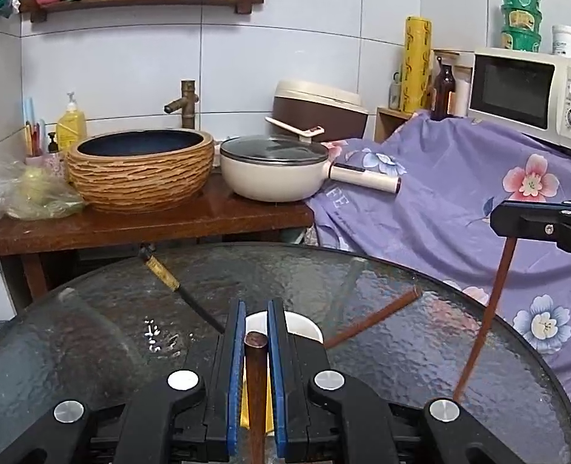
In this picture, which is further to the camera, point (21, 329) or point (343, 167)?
point (343, 167)

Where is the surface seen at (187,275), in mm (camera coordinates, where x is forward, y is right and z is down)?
(615, -165, 75)

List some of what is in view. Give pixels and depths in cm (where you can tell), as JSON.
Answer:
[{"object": "brown-handled spoon", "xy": [259, 429]}, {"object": "wooden stand", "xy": [150, 224], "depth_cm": 78.3}, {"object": "woven basin", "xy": [140, 167], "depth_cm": 74.6}, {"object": "round glass table", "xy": [433, 353]}, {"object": "white pan", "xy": [277, 167], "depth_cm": 84.7}, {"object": "brown chopstick", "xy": [371, 320]}]

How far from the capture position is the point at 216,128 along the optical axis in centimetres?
120.9

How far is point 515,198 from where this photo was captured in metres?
0.834

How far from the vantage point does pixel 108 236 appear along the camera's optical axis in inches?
29.38

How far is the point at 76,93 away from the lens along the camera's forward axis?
3.216 feet

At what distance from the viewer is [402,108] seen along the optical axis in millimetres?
1284

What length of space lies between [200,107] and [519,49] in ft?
3.508

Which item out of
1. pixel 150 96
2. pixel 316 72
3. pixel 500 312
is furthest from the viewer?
pixel 316 72

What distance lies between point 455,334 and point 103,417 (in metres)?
0.534

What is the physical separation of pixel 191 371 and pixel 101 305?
506mm

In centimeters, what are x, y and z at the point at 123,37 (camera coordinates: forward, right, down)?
(96.8, -49.9, -60.7)

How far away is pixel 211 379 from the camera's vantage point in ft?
0.274

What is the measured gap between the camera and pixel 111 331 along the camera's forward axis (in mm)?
463

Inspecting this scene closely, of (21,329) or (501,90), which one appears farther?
(501,90)

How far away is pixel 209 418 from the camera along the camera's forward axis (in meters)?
0.071
